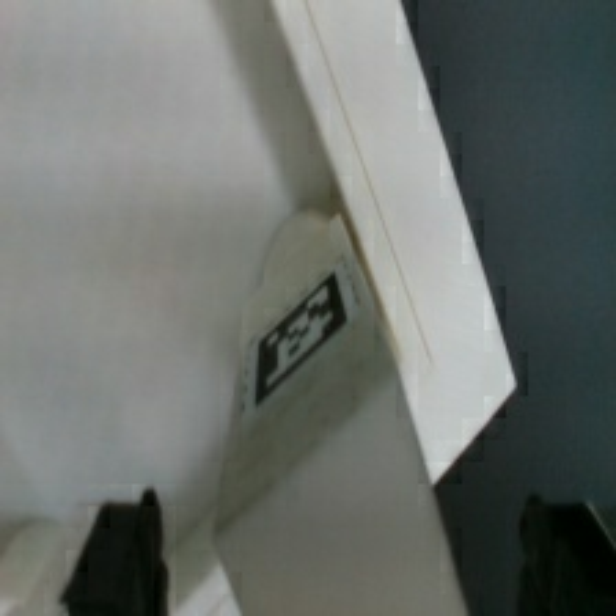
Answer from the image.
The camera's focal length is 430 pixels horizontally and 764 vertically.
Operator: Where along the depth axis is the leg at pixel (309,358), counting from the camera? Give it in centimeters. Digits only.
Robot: 8.3
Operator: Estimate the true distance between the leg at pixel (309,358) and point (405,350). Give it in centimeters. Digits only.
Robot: 5.5
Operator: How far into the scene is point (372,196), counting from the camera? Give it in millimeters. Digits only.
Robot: 122
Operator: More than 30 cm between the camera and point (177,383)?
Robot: no
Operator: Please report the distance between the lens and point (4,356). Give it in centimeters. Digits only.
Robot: 14.8
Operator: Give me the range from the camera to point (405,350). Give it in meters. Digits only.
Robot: 0.130
